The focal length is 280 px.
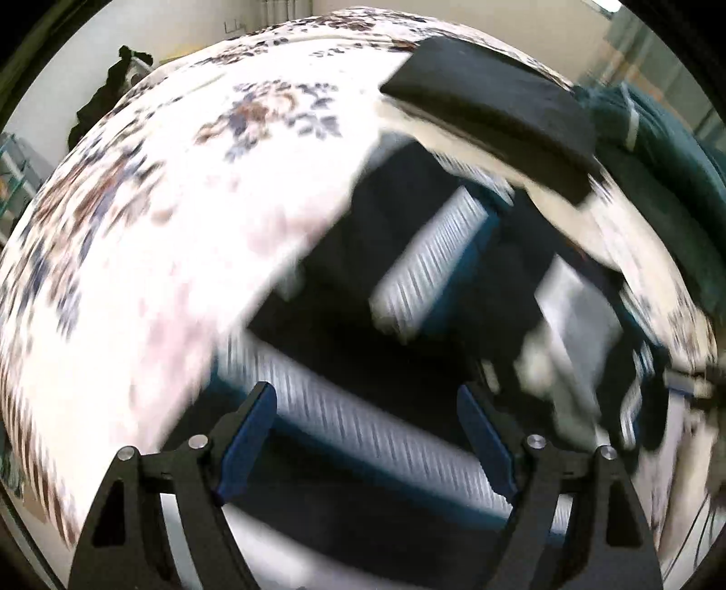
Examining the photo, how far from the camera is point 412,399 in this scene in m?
0.173

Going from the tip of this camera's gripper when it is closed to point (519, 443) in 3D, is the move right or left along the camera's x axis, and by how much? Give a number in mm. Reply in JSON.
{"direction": "right", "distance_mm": 47}

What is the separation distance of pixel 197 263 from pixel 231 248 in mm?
34

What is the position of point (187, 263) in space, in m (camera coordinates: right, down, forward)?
(-0.155, -0.037, 0.200)

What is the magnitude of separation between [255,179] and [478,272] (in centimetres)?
22.2

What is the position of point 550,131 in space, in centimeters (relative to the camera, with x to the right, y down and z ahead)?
(22.9, -22.0, 24.2)

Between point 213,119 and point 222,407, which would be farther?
point 213,119

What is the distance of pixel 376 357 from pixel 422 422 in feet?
0.174

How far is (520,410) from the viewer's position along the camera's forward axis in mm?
174

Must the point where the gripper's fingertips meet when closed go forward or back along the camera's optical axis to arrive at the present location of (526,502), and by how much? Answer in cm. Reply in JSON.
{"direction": "back", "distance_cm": 8.4}

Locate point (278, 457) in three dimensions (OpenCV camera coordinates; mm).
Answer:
(-57, 96, 151)

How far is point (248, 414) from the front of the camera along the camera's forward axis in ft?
0.286

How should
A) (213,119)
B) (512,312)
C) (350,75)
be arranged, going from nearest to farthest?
(512,312), (213,119), (350,75)

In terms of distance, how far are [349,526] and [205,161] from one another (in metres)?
0.368

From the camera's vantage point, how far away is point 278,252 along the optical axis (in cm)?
21.6

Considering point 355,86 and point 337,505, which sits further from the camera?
point 355,86

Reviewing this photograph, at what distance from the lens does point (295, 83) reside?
331mm

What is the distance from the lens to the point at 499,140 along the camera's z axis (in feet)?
0.881

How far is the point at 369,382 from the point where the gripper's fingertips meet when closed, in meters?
0.046

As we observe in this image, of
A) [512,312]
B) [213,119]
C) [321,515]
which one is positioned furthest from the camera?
[213,119]

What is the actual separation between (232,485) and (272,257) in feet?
0.597

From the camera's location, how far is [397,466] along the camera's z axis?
0.514ft

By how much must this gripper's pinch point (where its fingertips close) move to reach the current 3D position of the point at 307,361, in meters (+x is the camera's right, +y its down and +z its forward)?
(-0.039, 0.000, 0.044)

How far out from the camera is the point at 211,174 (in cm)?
23.7

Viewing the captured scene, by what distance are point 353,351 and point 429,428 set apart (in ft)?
0.236

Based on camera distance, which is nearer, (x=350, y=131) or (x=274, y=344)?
(x=274, y=344)

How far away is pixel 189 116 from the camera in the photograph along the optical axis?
0.938 ft
